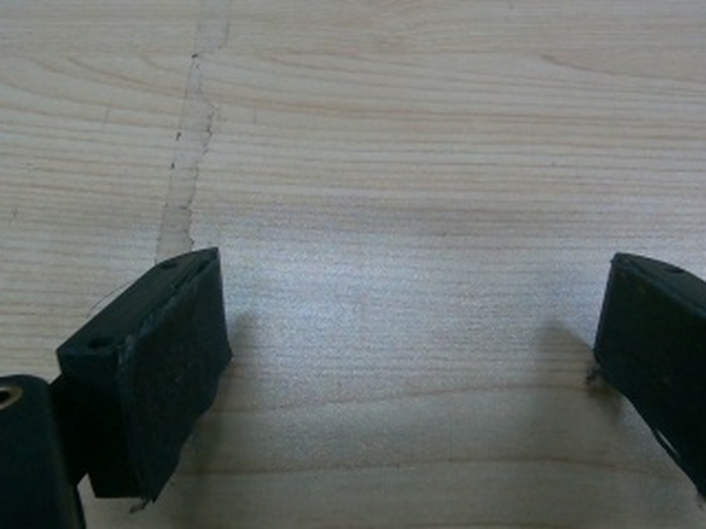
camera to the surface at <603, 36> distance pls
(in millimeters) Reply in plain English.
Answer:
The surface at <603, 36> sits about 154 mm away.
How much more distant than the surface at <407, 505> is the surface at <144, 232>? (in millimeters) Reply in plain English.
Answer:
That's about 30 mm.
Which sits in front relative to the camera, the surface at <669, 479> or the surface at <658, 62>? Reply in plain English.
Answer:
Should be the surface at <669, 479>.
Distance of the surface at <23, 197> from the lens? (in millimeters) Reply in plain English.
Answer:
132 mm, roughly.
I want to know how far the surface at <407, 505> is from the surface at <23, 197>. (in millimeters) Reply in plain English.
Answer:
About 126 mm apart.
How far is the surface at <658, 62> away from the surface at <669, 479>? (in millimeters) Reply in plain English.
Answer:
Just about 125 mm.
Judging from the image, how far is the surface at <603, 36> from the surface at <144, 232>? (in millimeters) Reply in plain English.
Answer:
Best guess: 155 mm.
